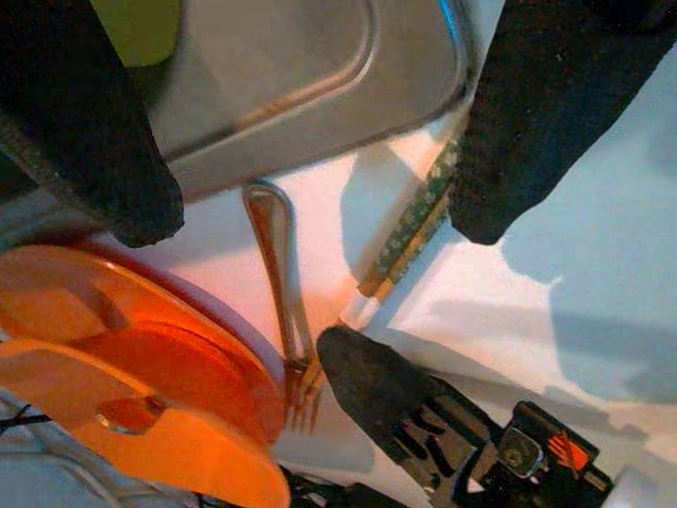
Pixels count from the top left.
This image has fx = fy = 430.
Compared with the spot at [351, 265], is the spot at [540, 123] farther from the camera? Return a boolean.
false
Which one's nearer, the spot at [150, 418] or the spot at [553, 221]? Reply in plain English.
Weighing the spot at [150, 418] against the spot at [553, 221] for camera distance, the nearer is the spot at [553, 221].
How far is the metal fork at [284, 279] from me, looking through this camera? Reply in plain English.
From where the picture was taken, the metal fork at [284, 279] is about 0.213 m away.
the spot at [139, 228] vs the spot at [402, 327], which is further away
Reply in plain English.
Of the spot at [139, 228] and the spot at [402, 327], the one with the larger depth is the spot at [402, 327].
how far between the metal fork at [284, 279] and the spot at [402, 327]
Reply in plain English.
Between the metal fork at [284, 279] and the spot at [402, 327], the distance is 0.065 m.
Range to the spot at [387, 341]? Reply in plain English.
Measured from the camera, the spot at [387, 341] is 0.225 m away.
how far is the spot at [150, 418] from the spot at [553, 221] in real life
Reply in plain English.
The spot at [553, 221] and the spot at [150, 418] are 0.202 m apart.
